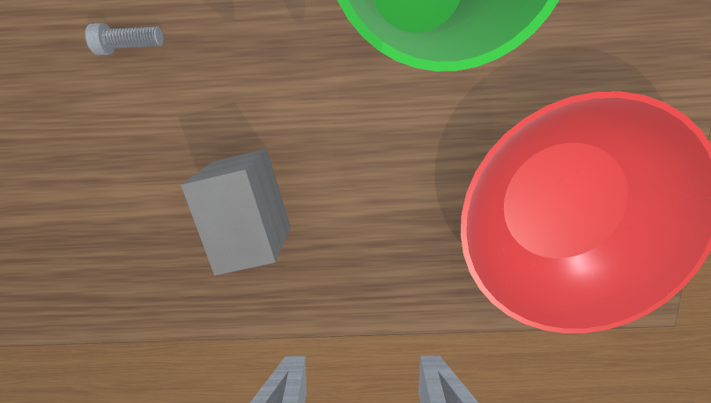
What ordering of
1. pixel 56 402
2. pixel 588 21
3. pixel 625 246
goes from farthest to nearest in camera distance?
pixel 56 402, pixel 625 246, pixel 588 21

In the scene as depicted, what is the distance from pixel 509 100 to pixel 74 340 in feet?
1.035

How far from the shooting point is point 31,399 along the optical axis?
136.1 centimetres

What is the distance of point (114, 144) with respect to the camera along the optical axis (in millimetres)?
272

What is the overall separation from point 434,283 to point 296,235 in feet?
0.298

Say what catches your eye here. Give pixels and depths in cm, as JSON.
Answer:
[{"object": "block", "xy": [238, 212], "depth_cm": 23.1}, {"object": "bolt", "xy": [121, 38], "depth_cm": 24.2}, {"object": "bowl", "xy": [592, 212], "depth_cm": 27.3}]

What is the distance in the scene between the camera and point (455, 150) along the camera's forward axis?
268mm

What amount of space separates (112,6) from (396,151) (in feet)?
0.558

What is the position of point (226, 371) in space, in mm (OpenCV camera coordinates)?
(-357, 472, 1312)

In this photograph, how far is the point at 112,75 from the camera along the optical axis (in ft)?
0.854

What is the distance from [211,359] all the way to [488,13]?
1303 millimetres

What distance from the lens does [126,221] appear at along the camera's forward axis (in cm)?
28.7

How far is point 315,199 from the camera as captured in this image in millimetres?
279

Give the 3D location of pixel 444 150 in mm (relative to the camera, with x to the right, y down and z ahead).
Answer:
(51, -29, 268)

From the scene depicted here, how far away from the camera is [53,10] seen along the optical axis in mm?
251

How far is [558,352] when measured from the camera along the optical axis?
1261mm

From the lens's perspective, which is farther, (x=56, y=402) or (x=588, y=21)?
(x=56, y=402)
